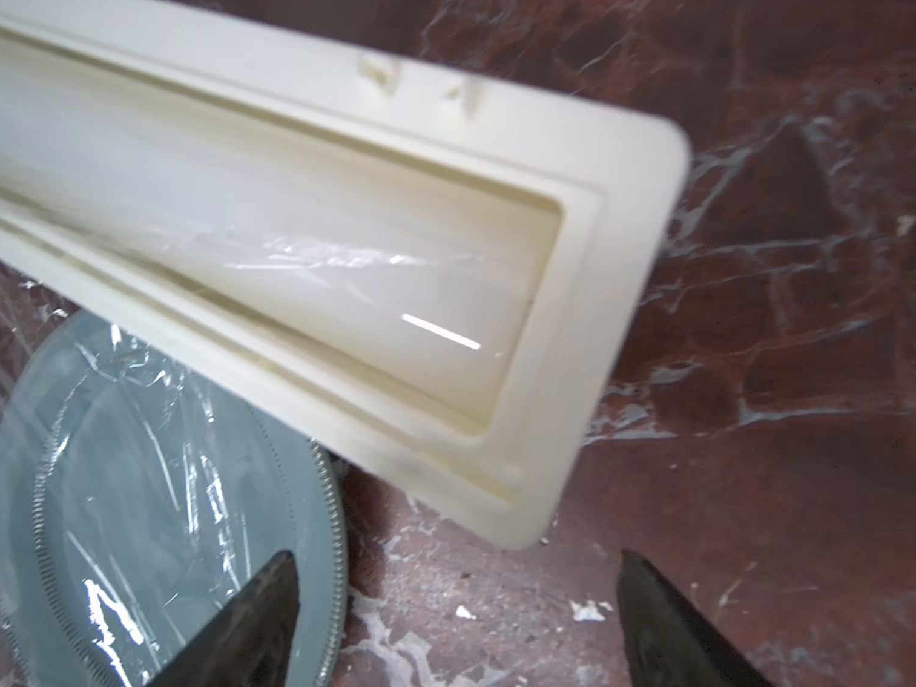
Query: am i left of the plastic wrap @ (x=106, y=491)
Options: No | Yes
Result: No
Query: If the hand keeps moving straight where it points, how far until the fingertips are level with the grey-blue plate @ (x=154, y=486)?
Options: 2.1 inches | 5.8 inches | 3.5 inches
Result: 3.5 inches
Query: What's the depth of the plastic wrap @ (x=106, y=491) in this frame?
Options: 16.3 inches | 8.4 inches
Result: 8.4 inches
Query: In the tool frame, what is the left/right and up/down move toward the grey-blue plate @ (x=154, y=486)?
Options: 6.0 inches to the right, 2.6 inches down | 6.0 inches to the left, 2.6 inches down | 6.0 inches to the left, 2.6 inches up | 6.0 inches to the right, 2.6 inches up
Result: 6.0 inches to the left, 2.6 inches down
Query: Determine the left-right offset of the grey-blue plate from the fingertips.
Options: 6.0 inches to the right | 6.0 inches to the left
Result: 6.0 inches to the left
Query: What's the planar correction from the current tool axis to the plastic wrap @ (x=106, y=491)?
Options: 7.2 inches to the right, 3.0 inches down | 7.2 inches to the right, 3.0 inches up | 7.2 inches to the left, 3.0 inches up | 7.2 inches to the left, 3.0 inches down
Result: 7.2 inches to the left, 3.0 inches down
